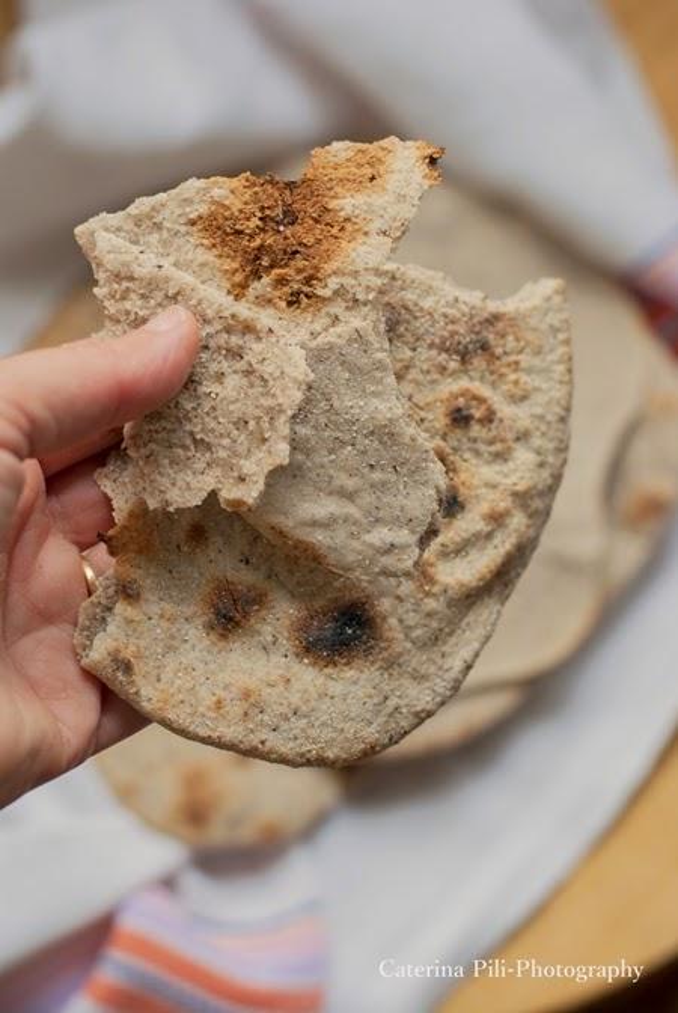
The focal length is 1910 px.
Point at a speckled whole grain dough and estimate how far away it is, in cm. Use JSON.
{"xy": [348, 526], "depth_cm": 41.5}
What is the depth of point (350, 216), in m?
0.416
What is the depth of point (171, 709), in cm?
42.5
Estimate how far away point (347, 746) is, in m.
0.428
